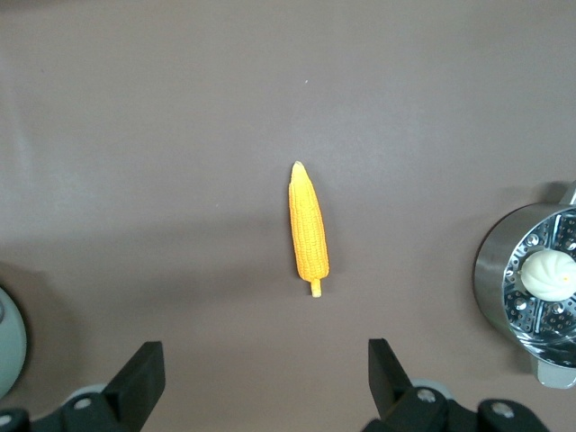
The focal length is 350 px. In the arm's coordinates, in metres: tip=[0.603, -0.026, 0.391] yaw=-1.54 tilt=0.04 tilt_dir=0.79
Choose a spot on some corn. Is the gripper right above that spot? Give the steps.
Corn: pixel (309, 238)
Where the gripper would land: (287, 233)
Error right in the image ≈ 0.033 m
Error up in the image ≈ -0.002 m
Image right, in the arm's axes = (cos(yaw), sin(yaw)) = (cos(-1.54), sin(-1.54)) = (0.031, -1.000)
Image up, in the arm's axes = (-sin(yaw), cos(yaw)) = (1.000, 0.031)
Move = error right * image right + error up * image up = 0.033 * (0.031, -1.000) + (-0.002) * (1.000, 0.031) = (-0.001, -0.033) m
Target = tip + move = (0.603, -0.026) + (-0.001, -0.033) = (0.602, -0.059) m
Length of the move = sqrt((-0.001)^2 + (-0.033)^2) = 0.033 m
Lined up (within 0.02 m)? 0.033 >= 0.02, so no
